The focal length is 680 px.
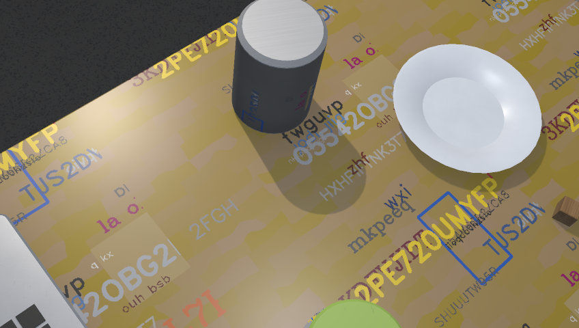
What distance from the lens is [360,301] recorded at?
1.467 ft

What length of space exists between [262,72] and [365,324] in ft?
0.71

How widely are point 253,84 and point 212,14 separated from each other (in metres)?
1.14

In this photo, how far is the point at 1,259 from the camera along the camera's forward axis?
0.53m

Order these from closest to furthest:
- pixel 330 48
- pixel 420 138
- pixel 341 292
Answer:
1. pixel 341 292
2. pixel 420 138
3. pixel 330 48

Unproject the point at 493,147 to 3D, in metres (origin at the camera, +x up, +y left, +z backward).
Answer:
(0.015, -0.192, -0.639)

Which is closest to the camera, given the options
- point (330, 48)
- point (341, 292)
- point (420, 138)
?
point (341, 292)

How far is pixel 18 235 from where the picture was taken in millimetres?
542

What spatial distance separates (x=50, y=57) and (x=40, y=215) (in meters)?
1.07

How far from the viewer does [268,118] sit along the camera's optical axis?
59.9cm

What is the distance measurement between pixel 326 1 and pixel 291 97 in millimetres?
181

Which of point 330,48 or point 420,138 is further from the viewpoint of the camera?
point 330,48

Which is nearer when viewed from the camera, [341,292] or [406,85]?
[341,292]

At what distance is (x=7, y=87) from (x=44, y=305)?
3.595 feet

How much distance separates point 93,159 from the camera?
1.948 ft

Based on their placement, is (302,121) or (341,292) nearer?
(341,292)

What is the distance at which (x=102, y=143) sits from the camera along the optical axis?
602mm

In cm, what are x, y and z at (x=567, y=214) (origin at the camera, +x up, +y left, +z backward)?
(-4.5, -24.7, -60.4)

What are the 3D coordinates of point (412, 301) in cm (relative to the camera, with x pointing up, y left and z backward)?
(-11.4, -10.3, -56.7)

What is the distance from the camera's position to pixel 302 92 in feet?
1.89

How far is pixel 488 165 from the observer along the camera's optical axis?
24.43 inches

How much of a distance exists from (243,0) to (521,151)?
3.828 ft

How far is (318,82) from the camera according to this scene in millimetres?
660
